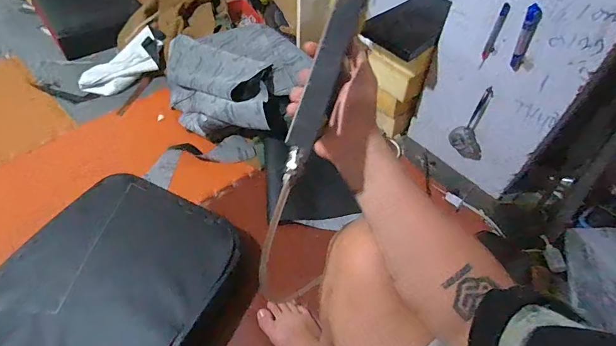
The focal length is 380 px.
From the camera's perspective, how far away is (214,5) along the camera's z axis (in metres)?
1.373

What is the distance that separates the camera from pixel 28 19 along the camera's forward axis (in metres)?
1.404

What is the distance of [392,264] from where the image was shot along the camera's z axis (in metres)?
0.421

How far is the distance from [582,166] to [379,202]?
786mm

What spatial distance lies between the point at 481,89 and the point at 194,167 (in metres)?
0.774

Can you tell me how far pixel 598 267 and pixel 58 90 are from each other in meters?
1.558

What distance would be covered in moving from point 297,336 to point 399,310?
39.6 cm

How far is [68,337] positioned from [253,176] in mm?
547

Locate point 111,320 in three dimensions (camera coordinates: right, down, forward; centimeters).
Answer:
(-37.3, 27.9, 72.4)

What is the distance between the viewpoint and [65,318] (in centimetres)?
72.1

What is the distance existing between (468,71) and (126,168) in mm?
943

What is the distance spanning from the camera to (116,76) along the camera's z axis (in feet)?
4.030

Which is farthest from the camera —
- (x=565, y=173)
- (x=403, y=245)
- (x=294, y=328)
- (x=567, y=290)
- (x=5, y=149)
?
(x=5, y=149)

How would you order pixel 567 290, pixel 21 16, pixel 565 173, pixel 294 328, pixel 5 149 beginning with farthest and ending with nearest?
pixel 21 16
pixel 5 149
pixel 565 173
pixel 567 290
pixel 294 328

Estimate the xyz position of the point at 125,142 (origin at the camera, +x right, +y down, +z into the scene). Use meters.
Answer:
(-0.551, -0.094, 1.128)

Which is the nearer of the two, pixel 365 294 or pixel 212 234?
pixel 365 294

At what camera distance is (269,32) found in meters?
1.205

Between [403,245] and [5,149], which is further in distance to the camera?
[5,149]

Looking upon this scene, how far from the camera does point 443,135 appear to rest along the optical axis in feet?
3.453

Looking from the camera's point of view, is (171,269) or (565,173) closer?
(171,269)

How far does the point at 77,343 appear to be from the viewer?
0.696 meters

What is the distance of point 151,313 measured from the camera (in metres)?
0.729

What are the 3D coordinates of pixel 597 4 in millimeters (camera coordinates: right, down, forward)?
(487, -285, 633)
